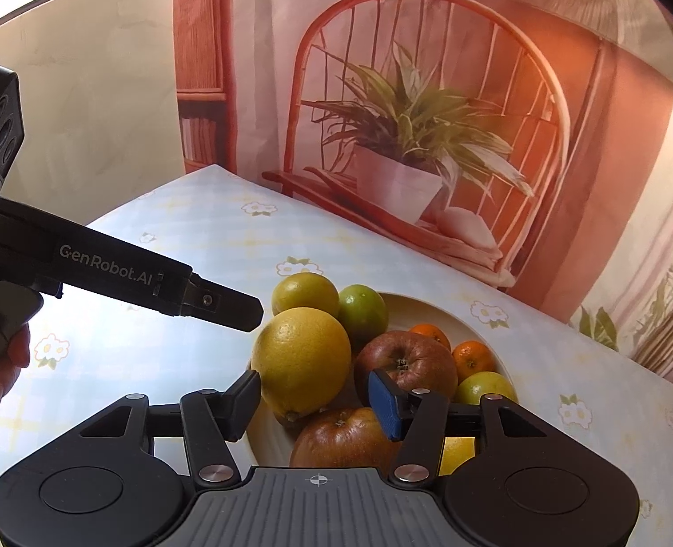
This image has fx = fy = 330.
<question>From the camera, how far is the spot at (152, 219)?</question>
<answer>The camera is 38.8 cm from the spot at (152, 219).</answer>
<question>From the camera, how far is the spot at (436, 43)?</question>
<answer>The camera is 32.0 cm from the spot at (436, 43).</answer>
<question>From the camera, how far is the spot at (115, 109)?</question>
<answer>The camera is 69.0 cm from the spot at (115, 109).</answer>
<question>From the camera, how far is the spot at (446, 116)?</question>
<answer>The camera is 36.8 cm from the spot at (446, 116).</answer>
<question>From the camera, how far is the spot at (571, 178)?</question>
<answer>The camera is 31.7 cm from the spot at (571, 178).</answer>
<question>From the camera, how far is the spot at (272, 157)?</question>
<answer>The camera is 57.0 cm from the spot at (272, 157).</answer>
